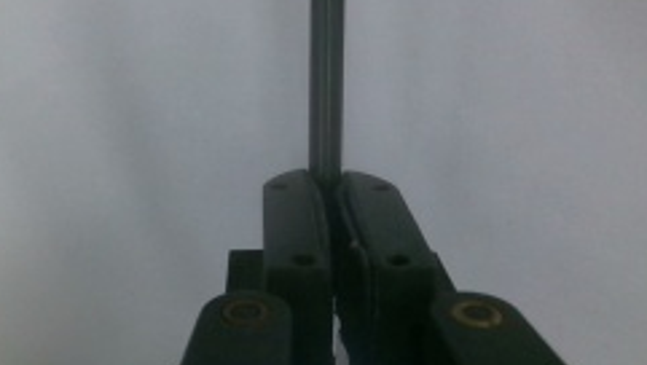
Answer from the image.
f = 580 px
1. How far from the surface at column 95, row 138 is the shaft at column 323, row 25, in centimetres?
That's roughly 6.6 cm.
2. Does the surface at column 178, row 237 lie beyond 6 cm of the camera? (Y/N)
Y
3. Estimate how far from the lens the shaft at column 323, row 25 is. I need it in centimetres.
Roughly 10.3 cm from the viewpoint.
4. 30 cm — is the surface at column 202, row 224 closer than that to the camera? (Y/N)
Y
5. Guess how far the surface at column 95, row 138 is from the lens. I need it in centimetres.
Around 13.5 cm.
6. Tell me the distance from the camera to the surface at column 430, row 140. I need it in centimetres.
Approximately 13.5 cm.
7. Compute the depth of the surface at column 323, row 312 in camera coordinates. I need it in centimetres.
Somewhere near 7.8 cm.
